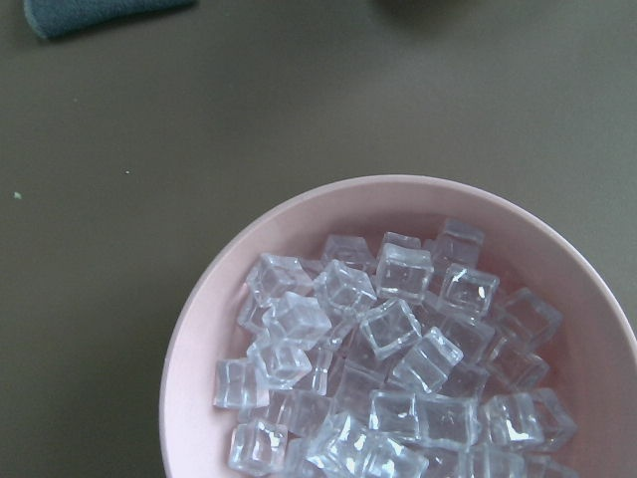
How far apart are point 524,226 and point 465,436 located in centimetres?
10.3

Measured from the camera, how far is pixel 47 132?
1.074 ft

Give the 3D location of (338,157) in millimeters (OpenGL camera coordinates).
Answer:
(12, 52, -300)

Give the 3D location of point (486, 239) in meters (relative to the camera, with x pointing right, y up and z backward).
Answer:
(0.079, -0.001, -0.217)

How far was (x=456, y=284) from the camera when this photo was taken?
21.5 cm

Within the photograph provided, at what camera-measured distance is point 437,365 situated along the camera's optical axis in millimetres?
218

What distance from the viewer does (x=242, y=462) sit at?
0.229 m

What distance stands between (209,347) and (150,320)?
9.8 cm

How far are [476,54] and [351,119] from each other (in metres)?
0.089

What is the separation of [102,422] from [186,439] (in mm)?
126

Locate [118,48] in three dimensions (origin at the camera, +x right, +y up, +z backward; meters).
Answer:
(-0.143, 0.135, -0.327)

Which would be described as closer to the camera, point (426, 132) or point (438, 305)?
point (438, 305)

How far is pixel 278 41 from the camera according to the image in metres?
0.313

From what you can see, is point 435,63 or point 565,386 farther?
point 435,63

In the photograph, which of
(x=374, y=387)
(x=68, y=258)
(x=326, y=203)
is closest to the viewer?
(x=326, y=203)

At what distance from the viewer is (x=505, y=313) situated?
22.5 cm

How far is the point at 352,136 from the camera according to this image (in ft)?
0.986

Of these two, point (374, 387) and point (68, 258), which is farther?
point (68, 258)

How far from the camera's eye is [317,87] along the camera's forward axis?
0.307 metres

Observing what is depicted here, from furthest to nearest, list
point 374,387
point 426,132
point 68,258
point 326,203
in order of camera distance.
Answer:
1. point 68,258
2. point 426,132
3. point 374,387
4. point 326,203

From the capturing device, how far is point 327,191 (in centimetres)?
19.7

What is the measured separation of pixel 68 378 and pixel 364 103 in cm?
27.0

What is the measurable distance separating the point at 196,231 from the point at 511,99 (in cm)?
22.0
